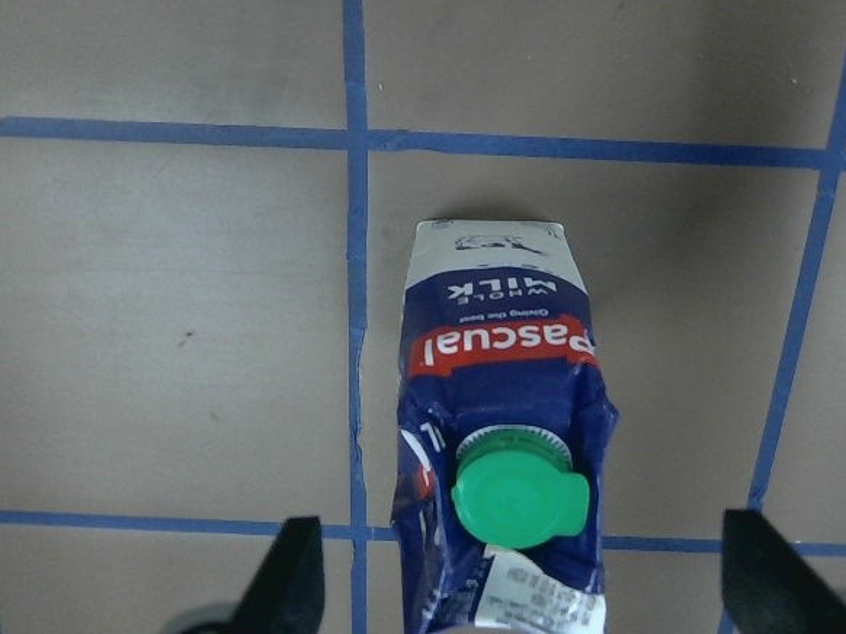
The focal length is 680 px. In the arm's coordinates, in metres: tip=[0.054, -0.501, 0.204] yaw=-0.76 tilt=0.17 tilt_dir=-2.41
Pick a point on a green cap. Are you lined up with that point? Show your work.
Green cap: pixel (519, 500)
Where the gripper would land: (514, 490)
Gap right in the picture ≈ 0.001 m
Gap up in the picture ≈ -0.003 m
Picture right, in the arm's axes = (cos(yaw), sin(yaw)) = (cos(-0.76), sin(-0.76)) = (0.725, -0.689)
Picture up, in the arm's axes = (-sin(yaw), cos(yaw)) = (0.689, 0.725)
Move = gap right * picture right + gap up * picture up = 0.001 * (0.725, -0.689) + (-0.003) * (0.689, 0.725) = (-0.001, -0.003) m
Goal = tip + move = (0.054, -0.501) + (-0.001, -0.003) = (0.053, -0.504) m
Length of the move = sqrt((-0.001)^2 + (-0.003)^2) = 0.003 m
Lined up (within 0.02 m)? 0.003 < 0.02, so yes
